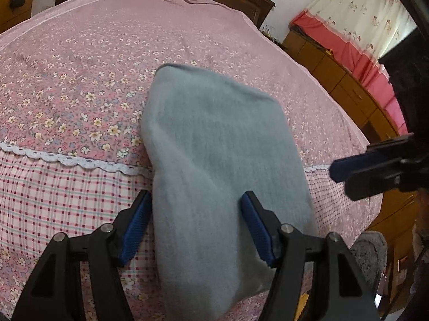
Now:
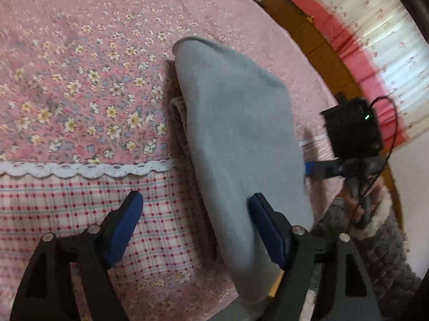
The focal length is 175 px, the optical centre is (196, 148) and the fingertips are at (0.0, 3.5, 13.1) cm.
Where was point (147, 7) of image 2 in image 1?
[148, 51]
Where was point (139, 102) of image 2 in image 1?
[120, 118]
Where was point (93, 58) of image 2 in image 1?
[94, 85]
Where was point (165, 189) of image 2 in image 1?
[129, 191]
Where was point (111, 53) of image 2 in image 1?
[108, 82]
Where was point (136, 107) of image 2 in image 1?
[117, 121]
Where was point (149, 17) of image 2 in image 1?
[148, 58]
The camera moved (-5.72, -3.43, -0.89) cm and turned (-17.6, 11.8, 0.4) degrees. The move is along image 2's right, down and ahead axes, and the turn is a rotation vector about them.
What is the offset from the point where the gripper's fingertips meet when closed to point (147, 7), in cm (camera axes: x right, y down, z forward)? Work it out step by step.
Match in image 1: (148, 51)
Lens distortion: too large to triangulate
Estimated depth ~ 18.4 cm
Right of the camera ~ -7.1 cm
Down from the camera ~ -20.5 cm
Offset = (right, down, depth) - fingertips = (-7.1, -20.5, 18.4) - (0.0, 3.5, 13.1) = (-7.1, -24.0, 5.3) cm
Between the fingers? no
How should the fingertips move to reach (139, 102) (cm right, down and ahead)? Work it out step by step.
Match in image 1: (120, 118)
Lens distortion: small
With the camera's turn undone = (120, 118) rotated by (17.6, -11.8, -0.4) degrees = (59, 50)
Parallax in x = 59 - 139 = -80 px
Pixels from centre = 59 - 196 = -137 px
Depth = (focal length * move right - pixels from centre * move ahead) / parallax = (175 * (-5.72) - (-137) * (-0.89)) / (-80) = (-1001 - 121.93) / (-80) = -1122.93 / (-80) = 14.0 cm
Right of the camera ~ -4.9 cm
Down from the camera ~ -3.9 cm
Offset = (right, down, depth) - fingertips = (-4.9, -3.9, 14.0) - (0.0, 3.5, 13.1) = (-4.9, -7.4, 0.9) cm
Between the fingers? no
